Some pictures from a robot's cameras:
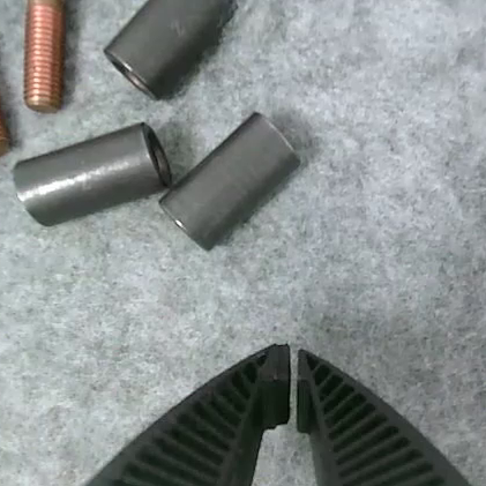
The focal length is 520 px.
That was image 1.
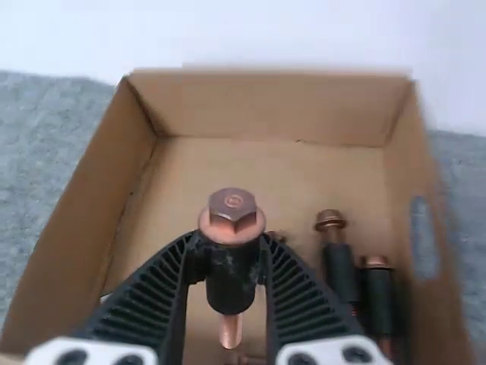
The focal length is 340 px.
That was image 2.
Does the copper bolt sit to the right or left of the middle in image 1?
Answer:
left
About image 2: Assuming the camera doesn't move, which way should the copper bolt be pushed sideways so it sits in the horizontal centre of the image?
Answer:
left
